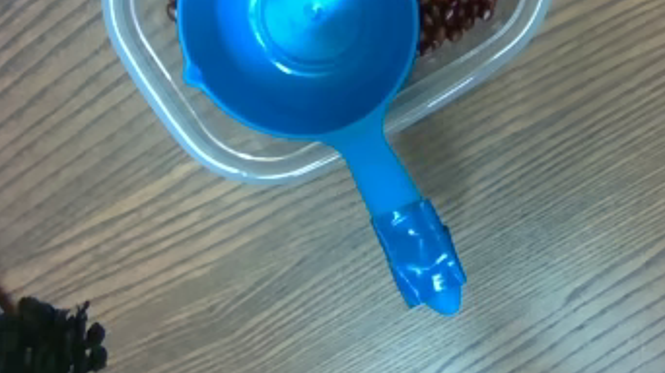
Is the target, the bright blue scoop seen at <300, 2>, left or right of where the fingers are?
Pretty sure it's left.
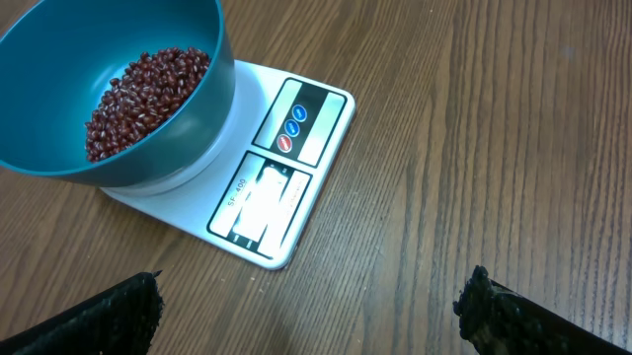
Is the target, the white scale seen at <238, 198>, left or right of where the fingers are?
Pretty sure it's left.
